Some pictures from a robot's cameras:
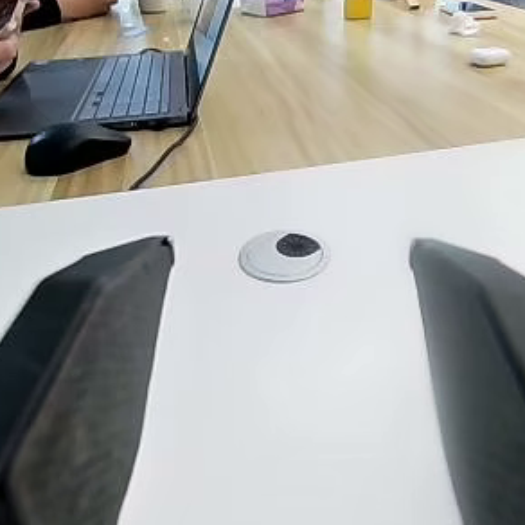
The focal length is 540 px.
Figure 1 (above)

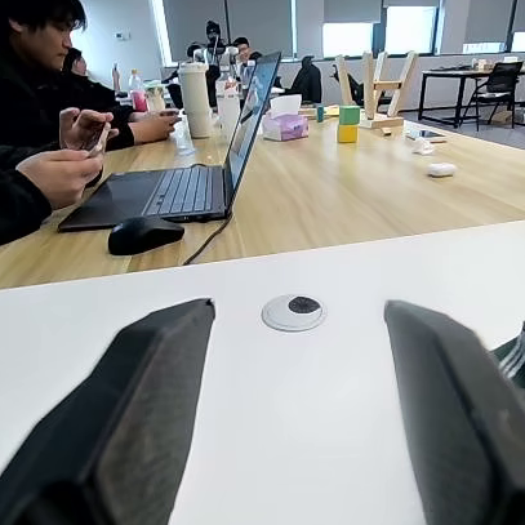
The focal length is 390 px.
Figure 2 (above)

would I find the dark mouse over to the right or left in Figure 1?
left
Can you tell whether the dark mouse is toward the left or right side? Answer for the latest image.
left
